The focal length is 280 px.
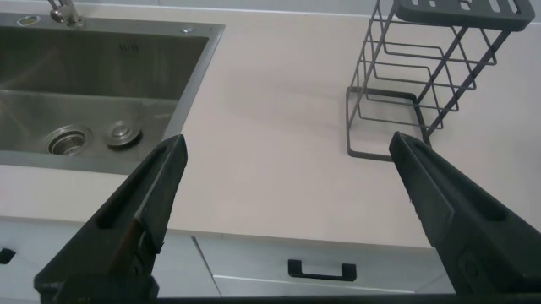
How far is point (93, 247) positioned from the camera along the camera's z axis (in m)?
0.07

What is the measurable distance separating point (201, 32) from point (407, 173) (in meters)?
0.64

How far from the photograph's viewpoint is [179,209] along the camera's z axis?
343 millimetres

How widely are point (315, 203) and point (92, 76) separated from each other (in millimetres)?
697

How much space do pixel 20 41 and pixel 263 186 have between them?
750 mm

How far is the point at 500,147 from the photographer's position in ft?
1.39

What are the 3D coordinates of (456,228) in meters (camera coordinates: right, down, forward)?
(0.057, 0.022, 0.083)

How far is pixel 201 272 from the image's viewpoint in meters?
0.51

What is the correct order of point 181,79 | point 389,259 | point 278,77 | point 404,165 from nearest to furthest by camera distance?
point 404,165 → point 389,259 → point 278,77 → point 181,79

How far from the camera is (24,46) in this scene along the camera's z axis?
2.237 ft

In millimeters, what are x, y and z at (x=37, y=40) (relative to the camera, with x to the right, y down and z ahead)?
(-563, -281, 669)

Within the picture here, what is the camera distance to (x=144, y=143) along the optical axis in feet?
2.19

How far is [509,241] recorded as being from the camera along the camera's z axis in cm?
6.9

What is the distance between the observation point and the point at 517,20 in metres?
0.24

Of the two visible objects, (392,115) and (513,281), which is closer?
(513,281)

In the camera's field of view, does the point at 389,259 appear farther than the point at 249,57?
No

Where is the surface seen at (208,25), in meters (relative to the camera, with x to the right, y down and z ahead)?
(-0.144, -0.312, 0.659)

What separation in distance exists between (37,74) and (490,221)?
3.208 ft

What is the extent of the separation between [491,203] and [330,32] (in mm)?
654

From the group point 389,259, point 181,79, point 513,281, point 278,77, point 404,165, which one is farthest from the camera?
point 181,79

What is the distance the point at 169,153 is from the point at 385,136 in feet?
1.27

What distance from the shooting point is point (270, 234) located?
0.33 metres
